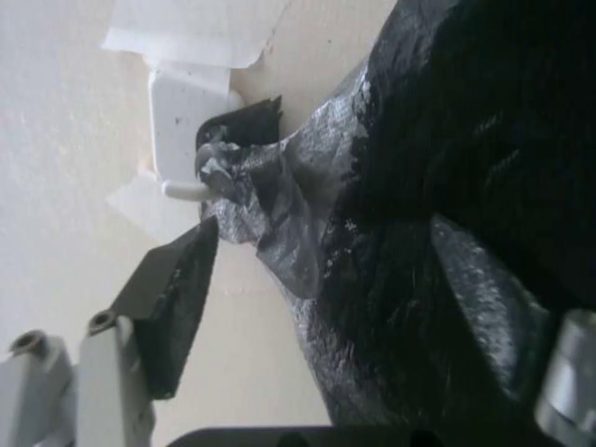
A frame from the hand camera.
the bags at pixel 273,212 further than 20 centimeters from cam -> Nope
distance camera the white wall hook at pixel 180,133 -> Close to 16.4 centimeters.
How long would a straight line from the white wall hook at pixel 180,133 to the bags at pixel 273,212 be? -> Straight line: 6.6 centimeters.
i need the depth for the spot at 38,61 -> Depth: 19.3 centimeters.
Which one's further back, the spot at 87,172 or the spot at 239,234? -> That's the spot at 87,172.
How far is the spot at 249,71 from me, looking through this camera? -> 15.5 centimeters, roughly.
